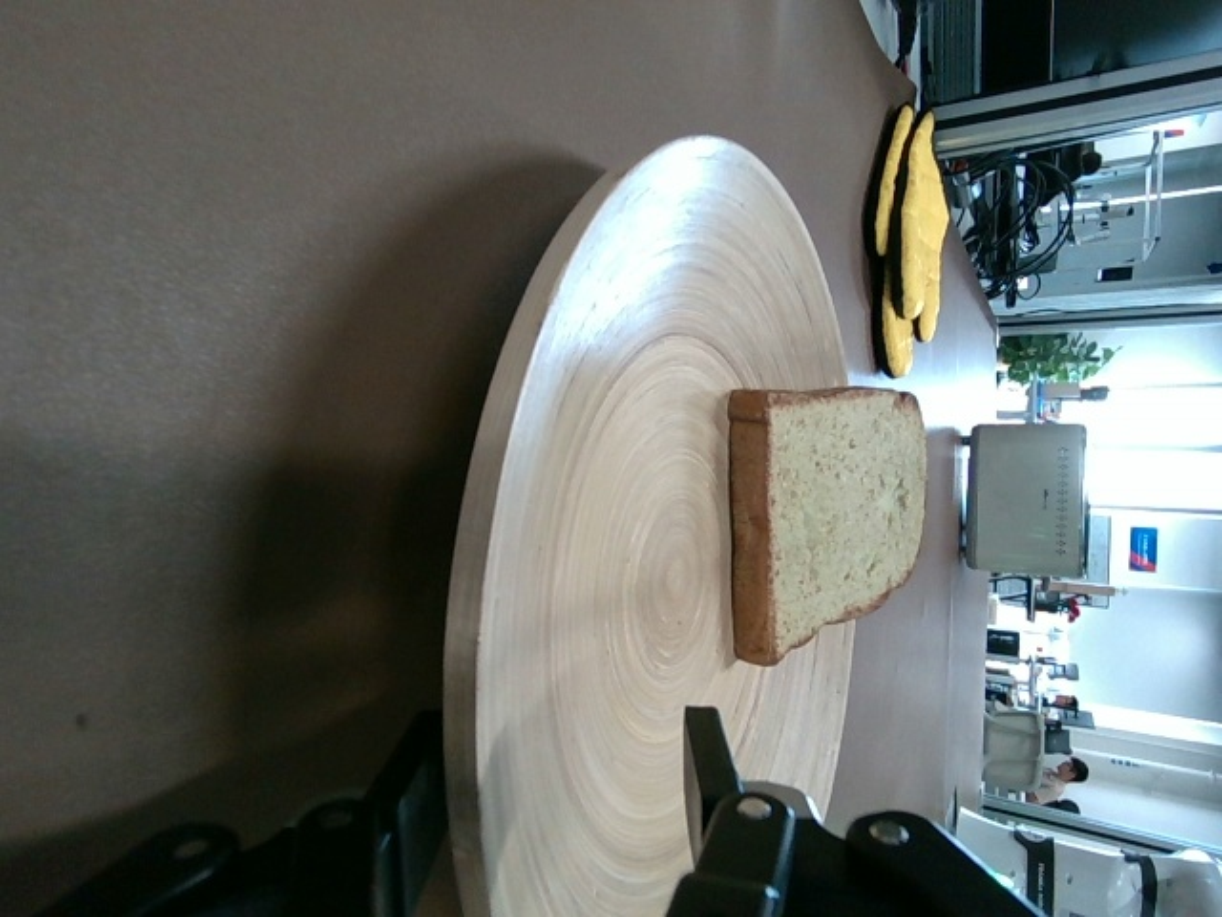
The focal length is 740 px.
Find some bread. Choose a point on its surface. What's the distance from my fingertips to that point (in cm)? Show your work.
Where the fingertips would meet: at (570, 746), depth ~ 16.4 cm
Bread: at (825, 518), depth ~ 33.5 cm
Ahead = object depth - fingertip depth = 33.5 - 16.4 = 17.1 cm
Right of the fingertips ~ 10.5 cm
Down from the fingertips ~ -3.9 cm
Total distance = sqrt(ahead**2 + right**2 + down**2) = sqrt(17.1**2 + 10.5**2 + (-3.9)**2) = 20.4 cm
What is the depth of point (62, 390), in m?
0.12
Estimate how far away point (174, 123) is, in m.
0.13
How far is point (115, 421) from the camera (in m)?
0.12
